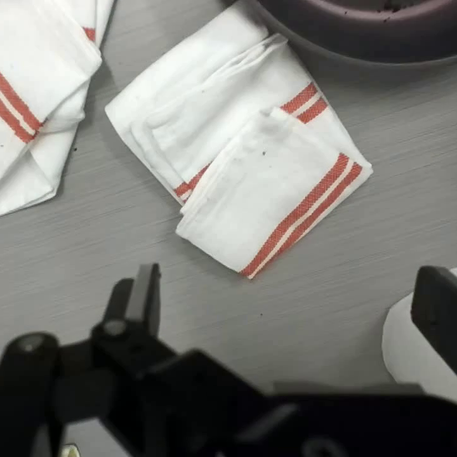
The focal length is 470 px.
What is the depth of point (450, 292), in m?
0.144
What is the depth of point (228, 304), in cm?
46.1
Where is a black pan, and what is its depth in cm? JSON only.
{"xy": [384, 32], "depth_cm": 35.0}
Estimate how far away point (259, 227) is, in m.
0.418
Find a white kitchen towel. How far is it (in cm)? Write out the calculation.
Position in the image: (282, 175)
Opposite edges: (213, 257), (319, 135)
Size in pixels = √((319 − 213)² + (257 − 135)²) = 162 px
True size ≈ 14.0 cm
Depth = focal length × true size ÷ size in pixels = 470 × 14.0 ÷ 162 = 40.6 cm
